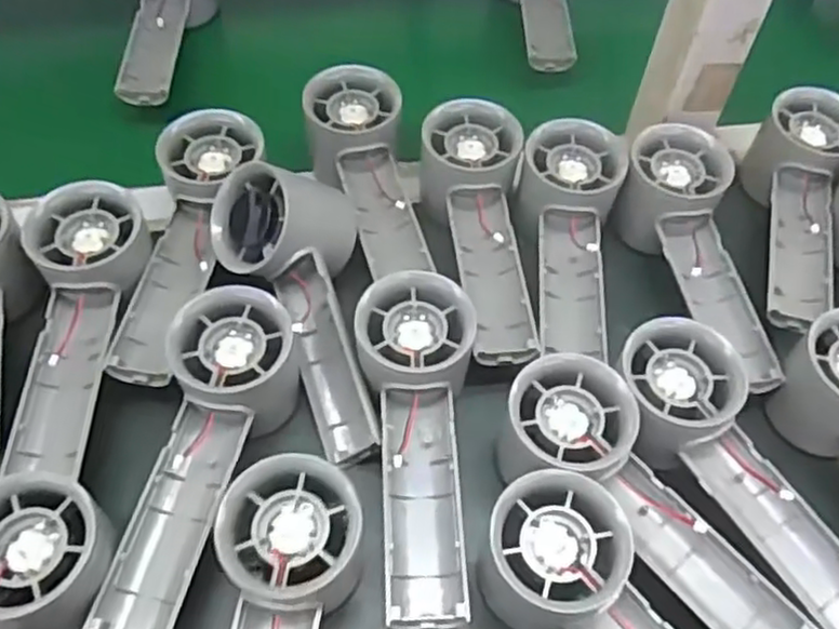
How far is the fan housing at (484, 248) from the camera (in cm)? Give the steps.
Endpoints: (466, 98), (487, 366)
Actual span: about 15.2 cm
Apparent span = sqrt((487 - 466)^2 + (366 - 98)^2) = 269 px
Focal length: about 750 px
Depth = focal length * actual span / apparent span = 750 * 15.2 / 269 = 42.4 cm
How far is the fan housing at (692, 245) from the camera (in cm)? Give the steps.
Endpoints: (689, 124), (750, 390)
Actual span: about 15.1 cm
Apparent span = sqrt((750 - 689)^2 + (390 - 124)^2) = 273 px
Depth = focal length * actual span / apparent span = 750 * 15.1 / 273 = 41.5 cm
